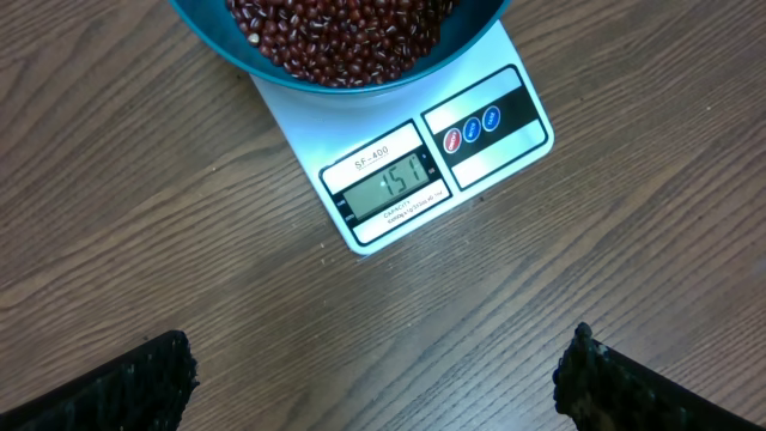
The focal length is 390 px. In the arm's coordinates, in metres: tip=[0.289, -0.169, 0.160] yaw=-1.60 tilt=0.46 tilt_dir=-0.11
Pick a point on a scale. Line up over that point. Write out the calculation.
Scale: pixel (405, 149)
Where the gripper would land: (372, 268)
Offset right in the image: about 0.020 m
Offset up in the image: about 0.077 m
Image right, in the arm's axes = (cos(yaw), sin(yaw)) = (cos(-1.60), sin(-1.60)) = (-0.029, -1.000)
Image up, in the arm's axes = (-sin(yaw), cos(yaw)) = (1.000, -0.029)
Move = offset right * image right + offset up * image up = 0.020 * (-0.029, -1.000) + 0.077 * (1.000, -0.029) = (0.076, -0.022) m
Goal = tip + move = (0.289, -0.169) + (0.076, -0.022) = (0.365, -0.191) m
Length of the move = sqrt(0.076^2 + (-0.022)^2) = 0.079 m
Already lined up (within 0.02 m)? 0.079 >= 0.02, so no
